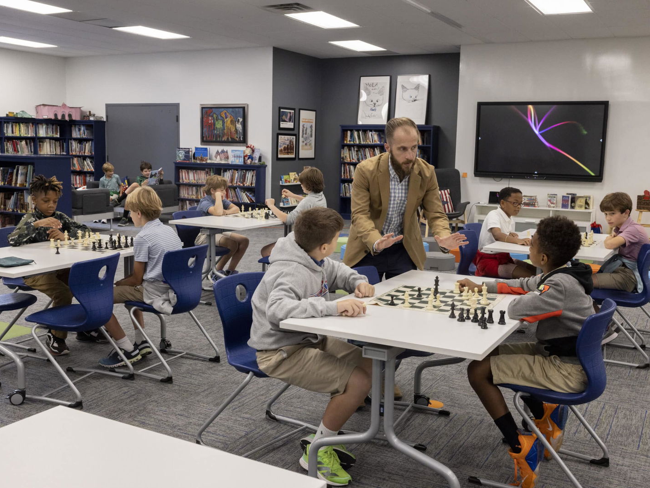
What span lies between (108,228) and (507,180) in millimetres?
6957

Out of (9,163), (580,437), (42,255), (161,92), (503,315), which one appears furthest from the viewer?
(161,92)

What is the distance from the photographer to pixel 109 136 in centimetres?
1351

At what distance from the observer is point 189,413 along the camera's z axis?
3.44 meters

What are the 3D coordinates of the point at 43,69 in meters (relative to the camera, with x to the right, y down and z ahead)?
(-6.13, -3.80, 13.50)

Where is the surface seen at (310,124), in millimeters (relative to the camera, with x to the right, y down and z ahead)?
(-299, -2438, 12670)

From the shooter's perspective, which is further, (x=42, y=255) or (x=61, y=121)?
(x=61, y=121)

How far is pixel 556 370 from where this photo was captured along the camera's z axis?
2.58 meters

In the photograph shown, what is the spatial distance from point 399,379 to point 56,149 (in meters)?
11.7

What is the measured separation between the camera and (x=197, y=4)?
801cm

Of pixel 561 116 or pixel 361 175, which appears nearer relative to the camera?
pixel 361 175

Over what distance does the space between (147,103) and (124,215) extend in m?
2.80

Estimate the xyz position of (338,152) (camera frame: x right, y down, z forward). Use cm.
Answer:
(28, -190, 1292)

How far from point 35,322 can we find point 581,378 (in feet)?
9.36

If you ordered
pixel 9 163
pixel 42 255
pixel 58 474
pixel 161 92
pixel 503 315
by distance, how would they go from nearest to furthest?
pixel 58 474 → pixel 503 315 → pixel 42 255 → pixel 9 163 → pixel 161 92

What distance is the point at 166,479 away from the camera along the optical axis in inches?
47.4

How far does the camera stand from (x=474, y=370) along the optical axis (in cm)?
269

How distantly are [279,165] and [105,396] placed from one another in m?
8.58

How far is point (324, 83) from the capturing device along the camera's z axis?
1285 cm

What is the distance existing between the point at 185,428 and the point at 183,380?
28.7 inches

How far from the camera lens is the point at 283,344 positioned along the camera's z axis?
2645mm

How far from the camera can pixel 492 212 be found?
5.20 m
